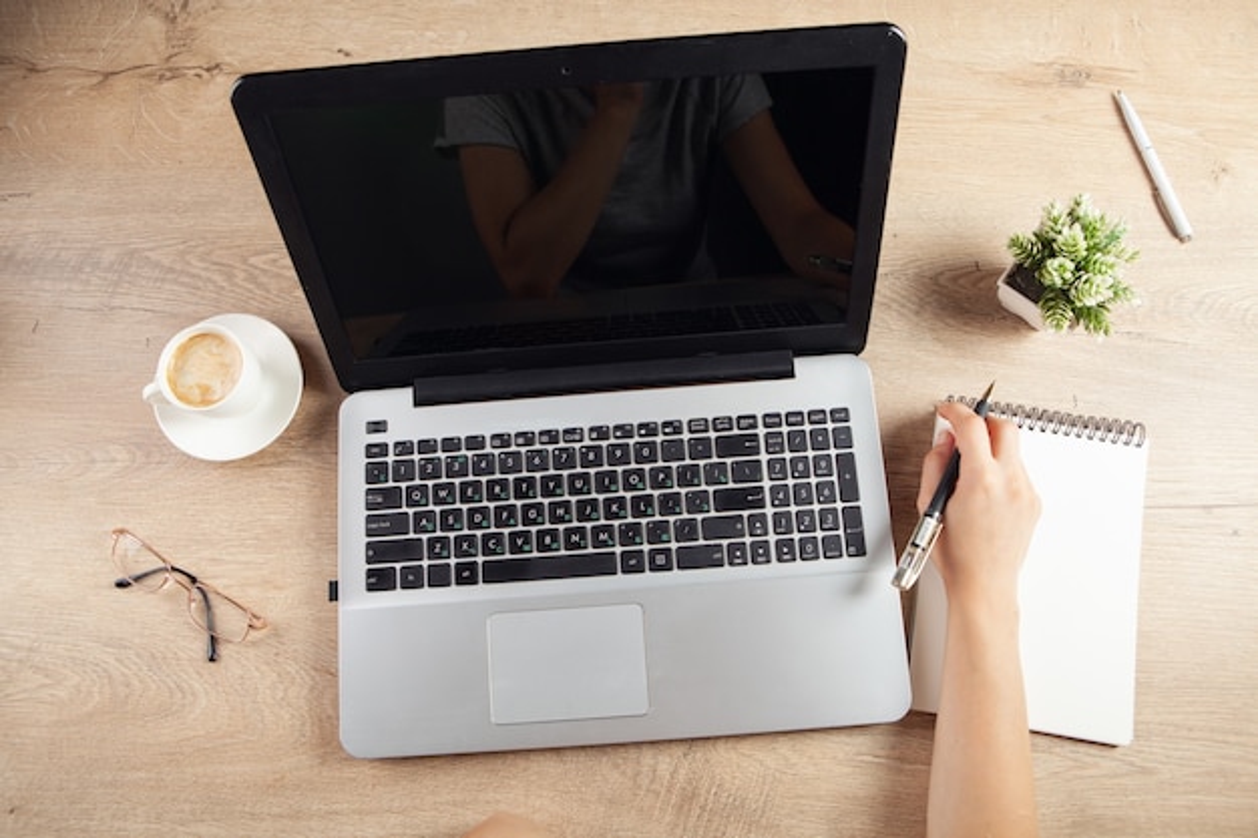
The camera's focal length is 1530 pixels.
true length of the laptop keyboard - 32.6 centimeters.
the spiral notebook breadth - 13.8 centimeters.
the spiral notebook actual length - 20.8 centimeters.
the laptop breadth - 33.7 centimeters.
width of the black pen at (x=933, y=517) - 1.3 centimeters.
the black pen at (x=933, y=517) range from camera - 98.7 centimeters.
